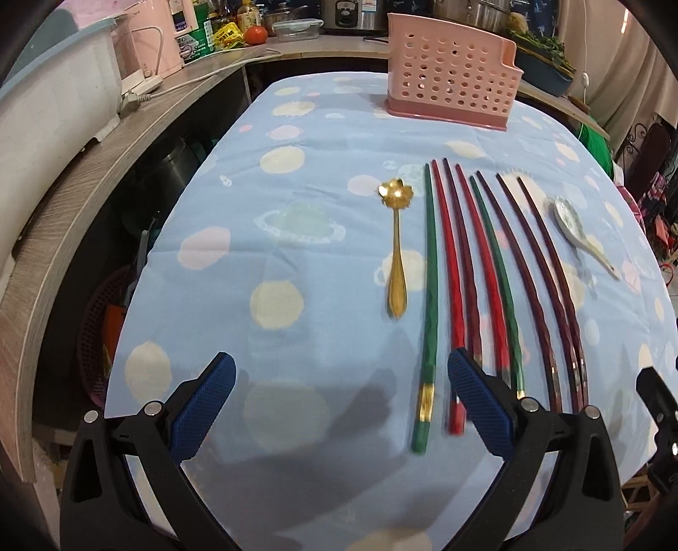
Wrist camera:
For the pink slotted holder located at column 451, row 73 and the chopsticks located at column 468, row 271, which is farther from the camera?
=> the pink slotted holder
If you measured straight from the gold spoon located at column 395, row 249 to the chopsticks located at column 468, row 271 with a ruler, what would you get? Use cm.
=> about 5.4 centimetres
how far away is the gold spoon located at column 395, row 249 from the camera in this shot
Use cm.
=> about 18.0 centimetres
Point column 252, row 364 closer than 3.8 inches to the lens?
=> no
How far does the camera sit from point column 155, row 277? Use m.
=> about 0.173 metres
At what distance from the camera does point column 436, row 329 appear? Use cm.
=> about 14.9 centimetres
